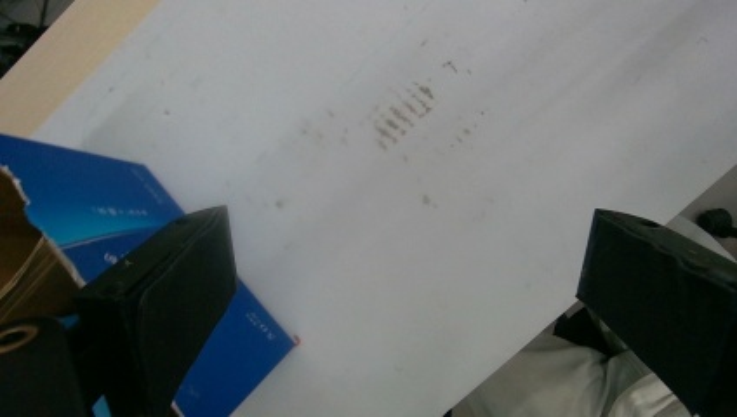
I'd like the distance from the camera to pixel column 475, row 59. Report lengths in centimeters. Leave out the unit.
35.6
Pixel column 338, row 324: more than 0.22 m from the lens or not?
Yes
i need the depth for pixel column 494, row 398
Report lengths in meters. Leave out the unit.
0.467
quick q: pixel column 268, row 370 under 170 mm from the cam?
No
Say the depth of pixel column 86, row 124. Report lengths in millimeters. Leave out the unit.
400
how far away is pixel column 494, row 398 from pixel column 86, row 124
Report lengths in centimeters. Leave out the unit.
56.7
